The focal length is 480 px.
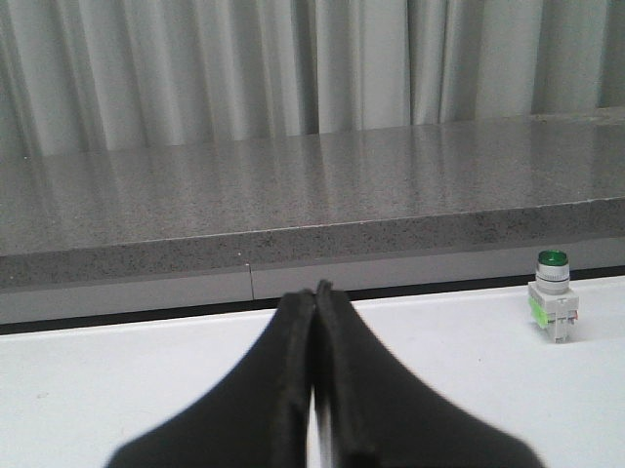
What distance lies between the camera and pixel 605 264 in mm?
549

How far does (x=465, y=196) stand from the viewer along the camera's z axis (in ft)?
1.865

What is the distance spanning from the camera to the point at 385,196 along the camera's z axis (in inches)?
23.54

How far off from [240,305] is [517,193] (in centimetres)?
34.5

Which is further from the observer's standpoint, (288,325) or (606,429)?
(606,429)

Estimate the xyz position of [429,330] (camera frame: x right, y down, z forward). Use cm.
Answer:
(11.6, 11.7, 47.9)

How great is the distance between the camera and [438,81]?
110.5 centimetres

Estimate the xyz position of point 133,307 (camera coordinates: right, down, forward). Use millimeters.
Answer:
(-202, 107, 540)

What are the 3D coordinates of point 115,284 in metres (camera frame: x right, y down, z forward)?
(-0.216, 0.079, 0.527)

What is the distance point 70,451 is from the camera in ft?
1.192

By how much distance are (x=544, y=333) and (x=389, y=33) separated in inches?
31.12

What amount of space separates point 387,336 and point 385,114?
0.741m

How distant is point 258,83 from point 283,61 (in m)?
0.083

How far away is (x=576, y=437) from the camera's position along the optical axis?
0.338 meters

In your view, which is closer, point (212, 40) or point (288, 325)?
point (288, 325)

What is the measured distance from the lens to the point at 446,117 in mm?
1132

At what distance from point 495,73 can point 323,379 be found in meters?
1.200

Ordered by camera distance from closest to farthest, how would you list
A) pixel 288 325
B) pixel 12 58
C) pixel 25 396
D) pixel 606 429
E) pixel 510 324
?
pixel 288 325
pixel 606 429
pixel 25 396
pixel 510 324
pixel 12 58

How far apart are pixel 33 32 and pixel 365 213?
91.4 cm

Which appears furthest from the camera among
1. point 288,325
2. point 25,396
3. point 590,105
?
point 590,105

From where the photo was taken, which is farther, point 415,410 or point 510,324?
point 510,324

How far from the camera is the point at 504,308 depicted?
50.5 centimetres

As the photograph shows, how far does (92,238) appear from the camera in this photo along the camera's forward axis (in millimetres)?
535
